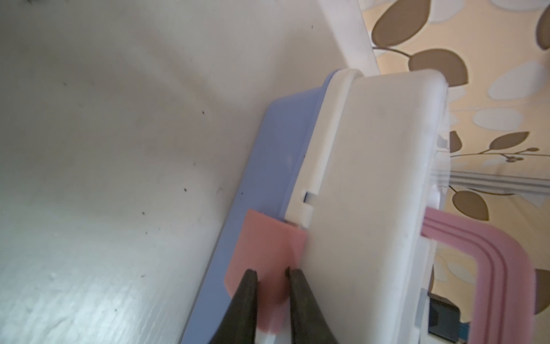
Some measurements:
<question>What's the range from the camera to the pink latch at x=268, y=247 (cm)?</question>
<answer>The pink latch at x=268, y=247 sits about 11 cm away.</answer>
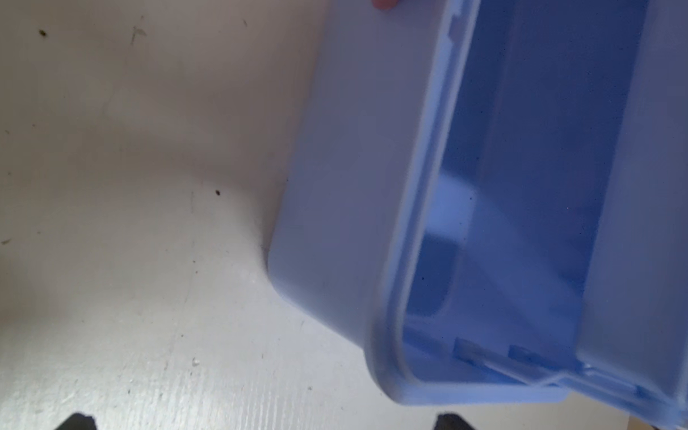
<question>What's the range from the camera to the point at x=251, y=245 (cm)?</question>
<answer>The point at x=251, y=245 sits about 15 cm away.</answer>
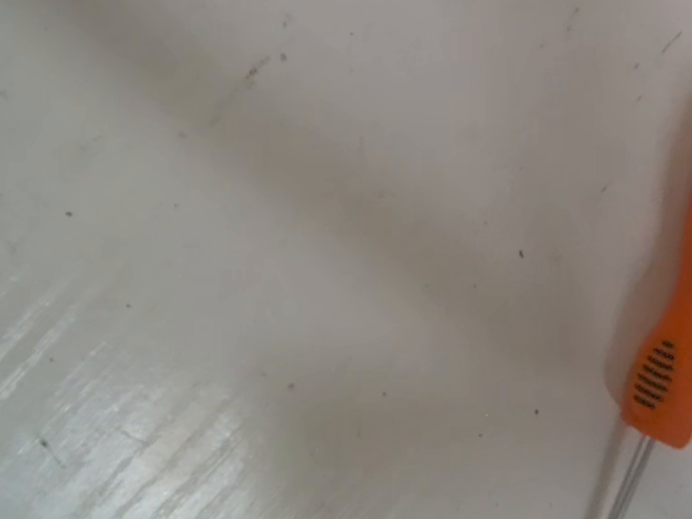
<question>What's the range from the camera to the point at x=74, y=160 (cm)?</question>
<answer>The point at x=74, y=160 sits about 13 cm away.</answer>
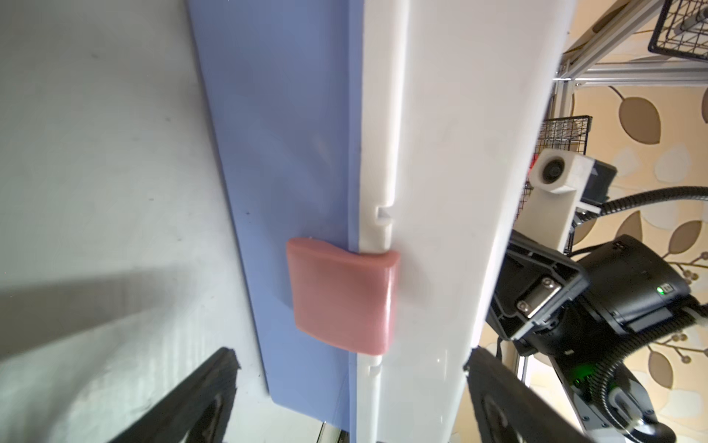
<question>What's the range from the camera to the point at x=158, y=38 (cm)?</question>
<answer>The point at x=158, y=38 sits about 8 cm away.</answer>
